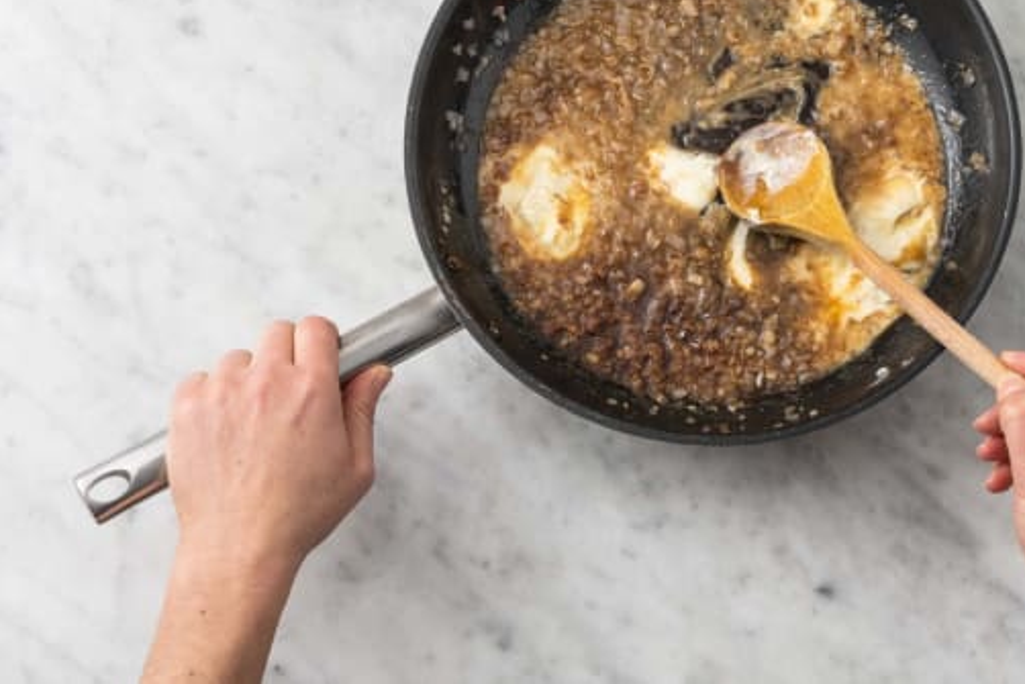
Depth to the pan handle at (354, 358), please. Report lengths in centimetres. 93.3
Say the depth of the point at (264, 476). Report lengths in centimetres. 92.4
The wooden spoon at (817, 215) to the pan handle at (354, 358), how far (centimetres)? 21.8
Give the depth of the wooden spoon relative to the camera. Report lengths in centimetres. 95.6
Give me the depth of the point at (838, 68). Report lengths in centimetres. 101.5
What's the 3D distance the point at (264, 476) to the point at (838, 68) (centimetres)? 33.0
